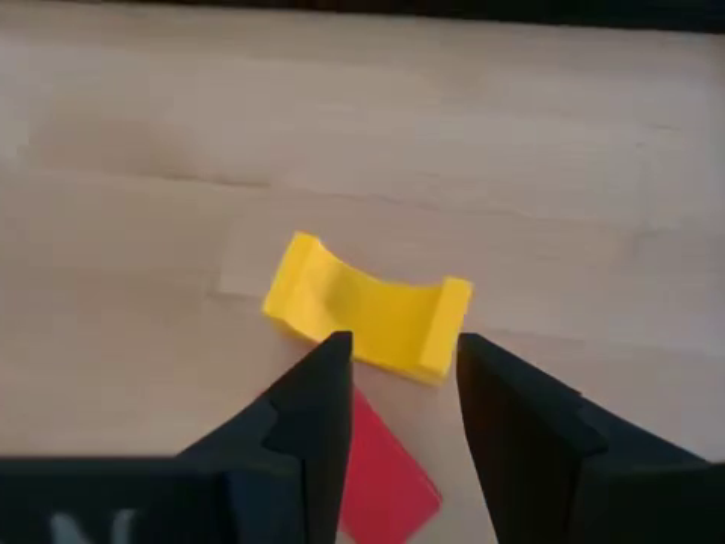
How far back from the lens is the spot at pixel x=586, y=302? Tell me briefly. Maybe 16.7 centimeters.
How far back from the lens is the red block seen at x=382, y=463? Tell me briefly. It's about 15.1 centimeters away.
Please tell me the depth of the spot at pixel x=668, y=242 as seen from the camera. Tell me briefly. Estimated at 17.2 centimeters.
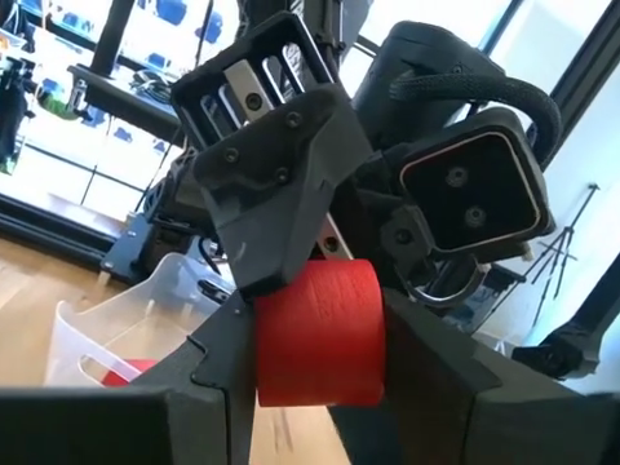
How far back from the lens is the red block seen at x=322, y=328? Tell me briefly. Maybe 9.2 centimeters.
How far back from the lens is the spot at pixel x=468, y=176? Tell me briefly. It's about 18.6 centimeters away.
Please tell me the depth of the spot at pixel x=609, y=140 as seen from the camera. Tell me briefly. Estimated at 304.4 centimeters.
